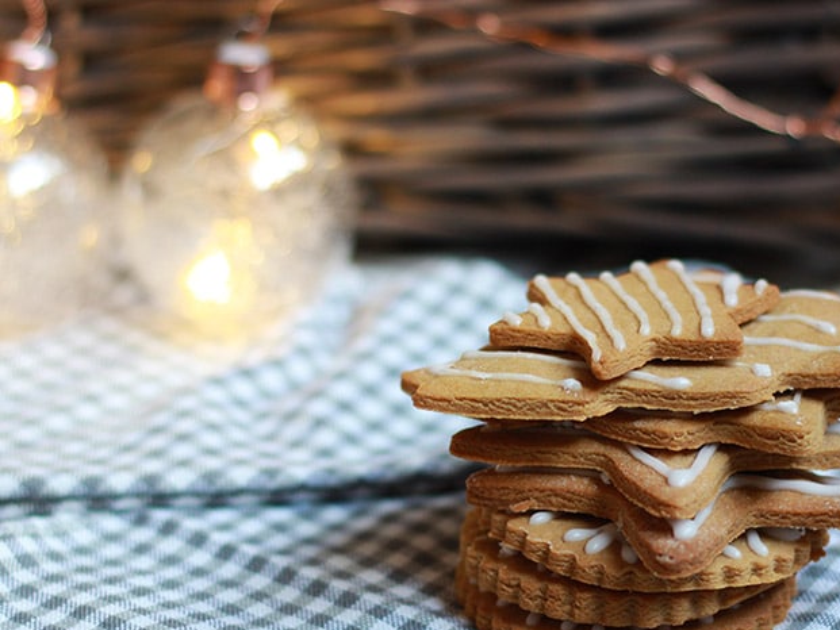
Q1. will need to grip the glowing light bulb at (234, 202), how wide is it
(Unit: centimeters) Digits only.
A1. 5.1

Q2. Determine whether the light bulb socket at (240, 76) is narrower than 3 centimeters. Answer yes or no.
A2. yes

Q3. whats closer to the camera the glowing light bulb at (234, 202) or the bottom cookie of stack at (621, 611)
A3. bottom cookie of stack

